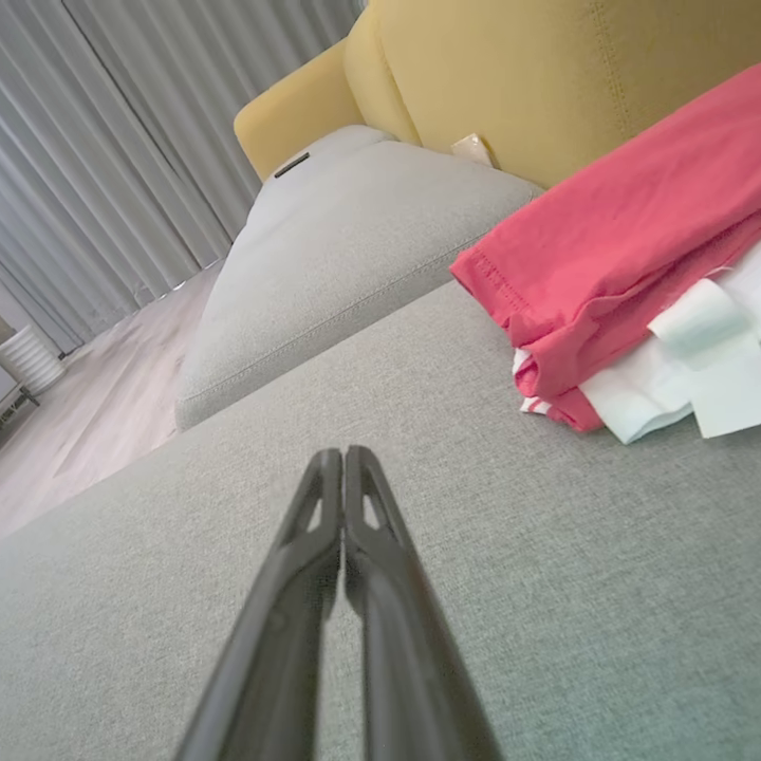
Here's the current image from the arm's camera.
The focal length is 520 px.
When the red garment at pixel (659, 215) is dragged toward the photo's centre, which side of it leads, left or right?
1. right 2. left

2

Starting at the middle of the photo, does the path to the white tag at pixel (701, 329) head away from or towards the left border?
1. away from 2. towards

1

